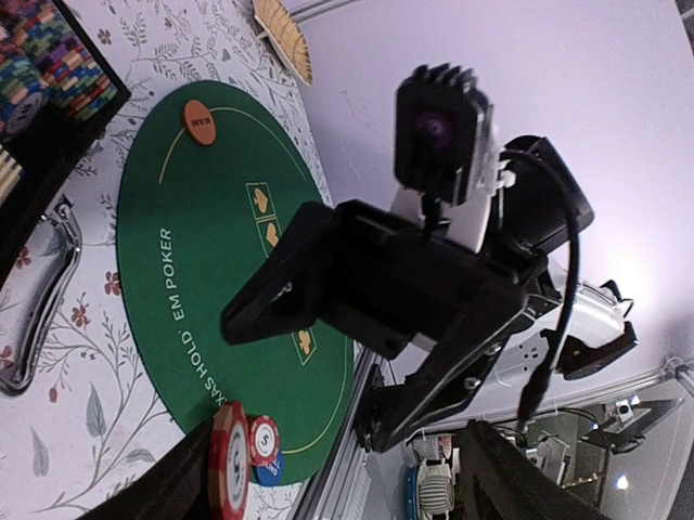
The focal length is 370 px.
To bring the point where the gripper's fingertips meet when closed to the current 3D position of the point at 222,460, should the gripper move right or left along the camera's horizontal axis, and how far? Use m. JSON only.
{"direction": "left", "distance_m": 0.031}

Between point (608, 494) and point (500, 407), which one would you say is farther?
point (608, 494)

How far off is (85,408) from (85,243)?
100 millimetres

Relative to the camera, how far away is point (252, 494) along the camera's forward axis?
10.74 inches

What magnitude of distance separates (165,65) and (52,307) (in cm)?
25.3

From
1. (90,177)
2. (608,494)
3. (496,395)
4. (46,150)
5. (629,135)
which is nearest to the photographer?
(46,150)

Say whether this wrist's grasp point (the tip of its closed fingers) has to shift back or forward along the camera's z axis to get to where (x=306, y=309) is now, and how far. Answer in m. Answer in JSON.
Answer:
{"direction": "forward", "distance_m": 0.094}

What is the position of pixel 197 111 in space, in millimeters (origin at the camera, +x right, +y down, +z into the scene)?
(-145, -143, 330)

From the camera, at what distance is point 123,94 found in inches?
7.75

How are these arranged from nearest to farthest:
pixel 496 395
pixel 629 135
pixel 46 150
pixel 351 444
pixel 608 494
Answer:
pixel 46 150 < pixel 351 444 < pixel 629 135 < pixel 496 395 < pixel 608 494

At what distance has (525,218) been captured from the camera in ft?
0.651

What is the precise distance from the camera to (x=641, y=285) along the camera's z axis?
2.101ft

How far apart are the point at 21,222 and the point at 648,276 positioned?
97.4 cm

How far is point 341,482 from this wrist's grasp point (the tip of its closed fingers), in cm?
43.3

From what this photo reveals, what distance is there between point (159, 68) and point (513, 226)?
32.6 centimetres

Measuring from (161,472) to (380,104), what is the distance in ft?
2.424

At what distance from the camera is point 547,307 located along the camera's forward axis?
266 millimetres

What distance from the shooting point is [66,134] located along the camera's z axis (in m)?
0.159

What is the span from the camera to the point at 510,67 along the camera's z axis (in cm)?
62.3

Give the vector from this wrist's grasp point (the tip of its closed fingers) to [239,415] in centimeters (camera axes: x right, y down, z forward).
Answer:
(-3.1, -0.5, 0.4)

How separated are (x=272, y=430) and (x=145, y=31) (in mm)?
368

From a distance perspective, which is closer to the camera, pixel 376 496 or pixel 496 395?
pixel 376 496

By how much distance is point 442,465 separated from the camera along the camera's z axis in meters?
0.874

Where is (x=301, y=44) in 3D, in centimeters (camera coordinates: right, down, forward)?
(-8.4, -42.2, 65.8)

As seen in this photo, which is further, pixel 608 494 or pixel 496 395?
pixel 608 494

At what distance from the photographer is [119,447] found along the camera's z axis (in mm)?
174

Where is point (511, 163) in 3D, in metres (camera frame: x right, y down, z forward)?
(0.097, -0.053, 0.195)
